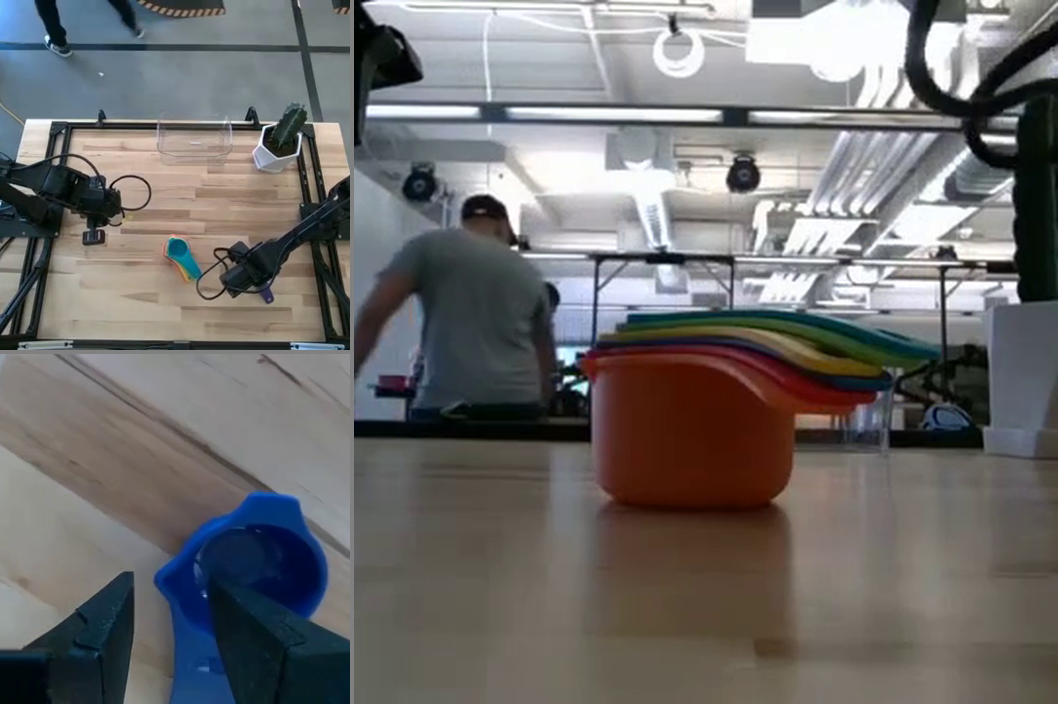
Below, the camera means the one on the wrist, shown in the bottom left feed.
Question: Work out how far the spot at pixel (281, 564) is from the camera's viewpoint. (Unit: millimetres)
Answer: approximately 131 millimetres

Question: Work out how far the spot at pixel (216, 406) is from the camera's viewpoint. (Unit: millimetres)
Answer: approximately 112 millimetres

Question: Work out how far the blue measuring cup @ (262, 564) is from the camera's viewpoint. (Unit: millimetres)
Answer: approximately 132 millimetres

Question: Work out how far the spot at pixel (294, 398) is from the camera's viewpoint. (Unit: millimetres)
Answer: approximately 113 millimetres

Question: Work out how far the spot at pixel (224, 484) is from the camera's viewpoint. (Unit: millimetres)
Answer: approximately 123 millimetres

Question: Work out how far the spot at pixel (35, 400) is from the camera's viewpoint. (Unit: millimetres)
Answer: approximately 105 millimetres

